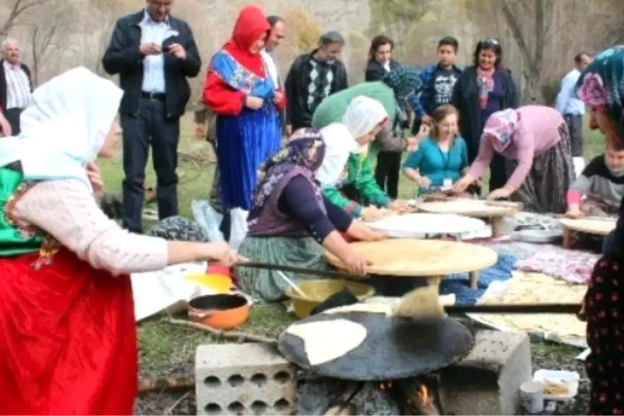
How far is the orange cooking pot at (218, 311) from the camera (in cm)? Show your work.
Edges: (187, 311), (249, 311)
True size ≈ 30.4 cm
Size in pixels = 249 - 187 = 62 px
Focal length ≈ 810 px
Distance = focal length * true size / size in pixels = 810 * 30.4 / 62 = 397.2 cm
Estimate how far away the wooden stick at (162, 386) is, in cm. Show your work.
Edges: (138, 386), (194, 384)
True size ≈ 22.9 cm
Size in pixels = sqrt((194 - 138)^2 + (386 - 384)^2) = 56 px
Distance = focal length * true size / size in pixels = 810 * 22.9 / 56 = 331.2 cm
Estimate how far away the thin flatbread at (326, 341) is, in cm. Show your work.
Edges: (287, 333), (361, 324)
True size ≈ 26.1 cm
Size in pixels = sqrt((361 - 287)^2 + (333 - 324)^2) = 75 px
Distance = focal length * true size / size in pixels = 810 * 26.1 / 75 = 281.9 cm
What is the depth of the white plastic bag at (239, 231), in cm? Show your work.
Edges: (239, 207), (237, 249)
True size ≈ 28.2 cm
Size in pixels = sqrt((239 - 237)^2 + (249 - 207)^2) = 42 px
Distance = focal length * true size / size in pixels = 810 * 28.2 / 42 = 543.9 cm
